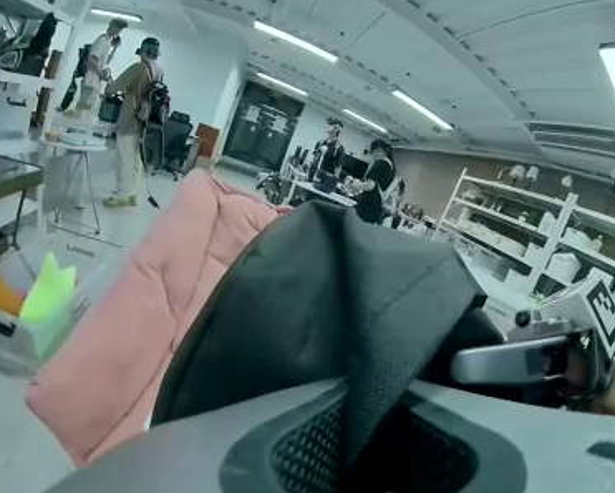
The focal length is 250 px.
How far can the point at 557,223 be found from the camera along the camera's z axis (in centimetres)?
210.9

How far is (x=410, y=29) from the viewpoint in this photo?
2235 mm

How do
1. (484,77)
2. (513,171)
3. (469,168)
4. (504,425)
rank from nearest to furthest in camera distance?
(504,425) → (484,77) → (513,171) → (469,168)

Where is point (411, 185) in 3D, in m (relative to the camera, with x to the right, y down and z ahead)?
(2.207, -1.351, 4.976)

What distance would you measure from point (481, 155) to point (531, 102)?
5.064 feet

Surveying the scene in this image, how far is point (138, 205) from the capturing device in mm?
2748

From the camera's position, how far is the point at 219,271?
759 mm

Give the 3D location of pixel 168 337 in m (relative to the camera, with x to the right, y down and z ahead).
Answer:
(-0.377, 0.236, 0.625)

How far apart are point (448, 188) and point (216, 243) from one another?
4590 millimetres

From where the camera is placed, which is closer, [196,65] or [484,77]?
[484,77]

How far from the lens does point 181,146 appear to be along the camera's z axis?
4.245m

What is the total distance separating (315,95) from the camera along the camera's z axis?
540.3 cm

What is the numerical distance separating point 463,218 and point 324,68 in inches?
158.27

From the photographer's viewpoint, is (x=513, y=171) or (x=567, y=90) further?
(x=513, y=171)

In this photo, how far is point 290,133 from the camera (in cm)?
588.8

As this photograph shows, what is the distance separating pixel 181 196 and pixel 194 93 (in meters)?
4.810

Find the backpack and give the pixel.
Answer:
(309, 297)

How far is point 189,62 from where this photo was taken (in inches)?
155.59
